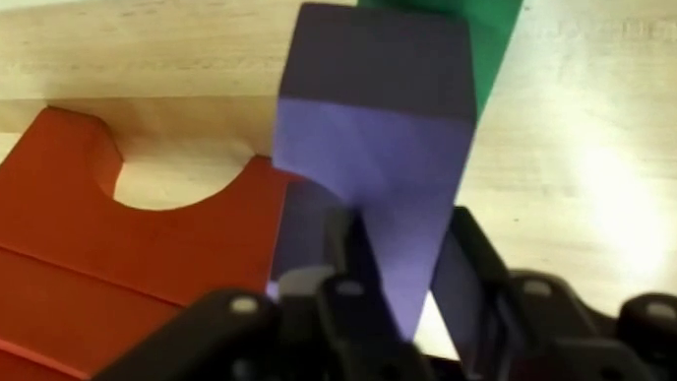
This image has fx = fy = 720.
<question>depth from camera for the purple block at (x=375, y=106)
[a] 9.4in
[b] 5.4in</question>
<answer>[b] 5.4in</answer>
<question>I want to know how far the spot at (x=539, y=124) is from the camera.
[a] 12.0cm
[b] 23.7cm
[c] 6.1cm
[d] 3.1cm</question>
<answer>[b] 23.7cm</answer>
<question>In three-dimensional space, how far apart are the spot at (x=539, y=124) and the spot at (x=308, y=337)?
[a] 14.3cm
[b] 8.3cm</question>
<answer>[a] 14.3cm</answer>
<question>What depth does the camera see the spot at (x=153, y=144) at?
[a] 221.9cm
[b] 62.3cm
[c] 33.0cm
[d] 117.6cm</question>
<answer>[c] 33.0cm</answer>
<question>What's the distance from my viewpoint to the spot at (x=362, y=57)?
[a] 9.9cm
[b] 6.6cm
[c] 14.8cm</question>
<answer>[c] 14.8cm</answer>
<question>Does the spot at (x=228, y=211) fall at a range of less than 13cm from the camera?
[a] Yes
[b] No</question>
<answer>[b] No</answer>
